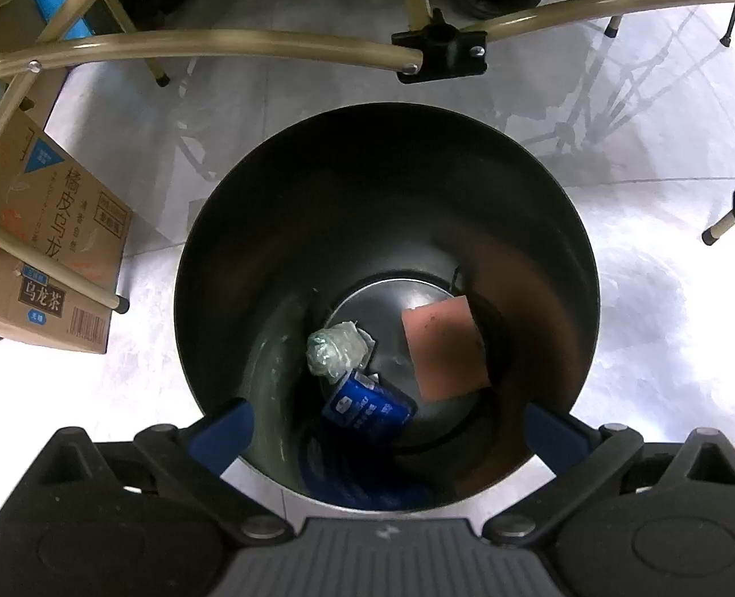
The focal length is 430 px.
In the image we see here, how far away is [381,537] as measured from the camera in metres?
0.057

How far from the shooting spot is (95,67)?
701 mm

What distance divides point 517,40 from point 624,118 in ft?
0.720

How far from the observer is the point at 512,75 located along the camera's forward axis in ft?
1.829

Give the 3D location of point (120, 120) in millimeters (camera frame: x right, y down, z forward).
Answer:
(-451, -319, 629)

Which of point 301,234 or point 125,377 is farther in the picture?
point 125,377

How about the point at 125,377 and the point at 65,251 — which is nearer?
the point at 65,251

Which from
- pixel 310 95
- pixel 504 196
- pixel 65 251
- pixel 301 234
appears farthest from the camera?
pixel 310 95

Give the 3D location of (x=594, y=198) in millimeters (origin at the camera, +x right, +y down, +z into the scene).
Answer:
(295, -132, 489)

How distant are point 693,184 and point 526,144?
0.274 meters

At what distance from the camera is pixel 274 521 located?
62 millimetres

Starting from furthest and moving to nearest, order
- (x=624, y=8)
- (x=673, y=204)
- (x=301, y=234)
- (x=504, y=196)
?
(x=673, y=204), (x=301, y=234), (x=504, y=196), (x=624, y=8)

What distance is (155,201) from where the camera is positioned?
1.849ft

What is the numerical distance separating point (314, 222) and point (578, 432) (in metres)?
0.251

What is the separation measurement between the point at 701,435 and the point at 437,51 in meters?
0.200

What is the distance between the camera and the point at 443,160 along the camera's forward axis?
0.845 feet

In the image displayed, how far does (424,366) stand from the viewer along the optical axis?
0.426 metres

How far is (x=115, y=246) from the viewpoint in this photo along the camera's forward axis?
1.721 feet

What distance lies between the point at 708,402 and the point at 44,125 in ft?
4.148

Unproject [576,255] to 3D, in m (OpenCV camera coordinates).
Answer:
(0.109, -0.023, 0.202)

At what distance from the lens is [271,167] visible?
244 mm

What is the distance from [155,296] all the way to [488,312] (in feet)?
1.373

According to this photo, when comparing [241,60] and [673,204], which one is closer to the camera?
[673,204]
